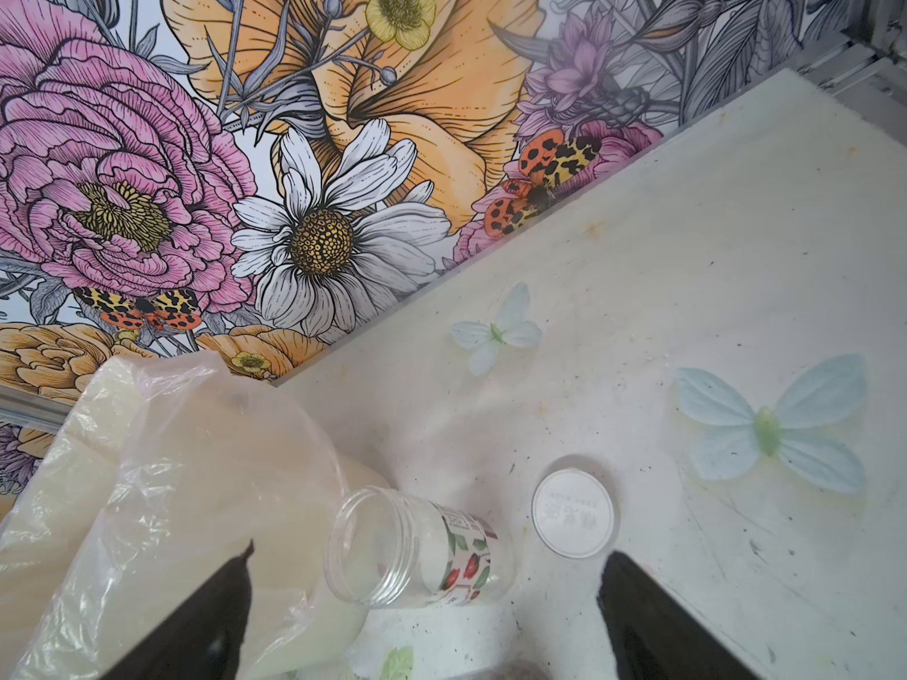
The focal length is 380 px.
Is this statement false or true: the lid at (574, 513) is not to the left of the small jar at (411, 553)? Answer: True.
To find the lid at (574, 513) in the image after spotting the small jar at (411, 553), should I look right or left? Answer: Right.
